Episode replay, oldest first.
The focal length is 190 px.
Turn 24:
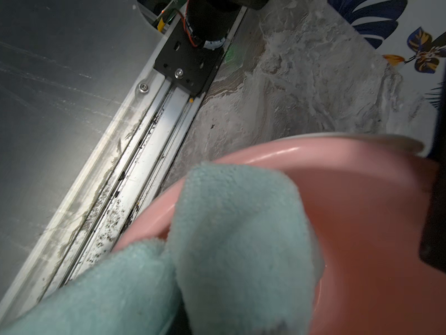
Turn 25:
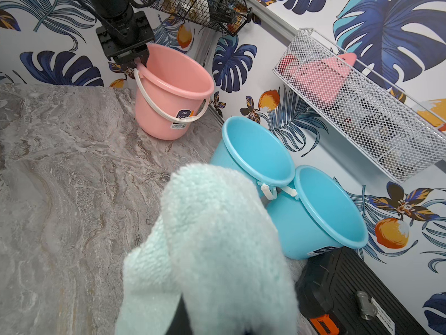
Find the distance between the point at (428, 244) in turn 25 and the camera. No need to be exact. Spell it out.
Fifty-two centimetres.
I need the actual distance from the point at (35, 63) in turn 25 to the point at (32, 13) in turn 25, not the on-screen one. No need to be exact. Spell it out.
Thirteen centimetres.
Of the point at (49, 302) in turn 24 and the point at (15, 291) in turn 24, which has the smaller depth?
The point at (49, 302) in turn 24.
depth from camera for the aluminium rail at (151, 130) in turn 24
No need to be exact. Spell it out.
Twenty-five centimetres.
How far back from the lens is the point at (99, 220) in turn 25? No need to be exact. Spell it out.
Thirty-seven centimetres.
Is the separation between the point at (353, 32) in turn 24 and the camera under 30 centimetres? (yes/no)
No.
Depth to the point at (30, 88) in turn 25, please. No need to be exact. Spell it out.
Forty-seven centimetres.
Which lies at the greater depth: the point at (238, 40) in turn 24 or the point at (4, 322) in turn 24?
The point at (238, 40) in turn 24.
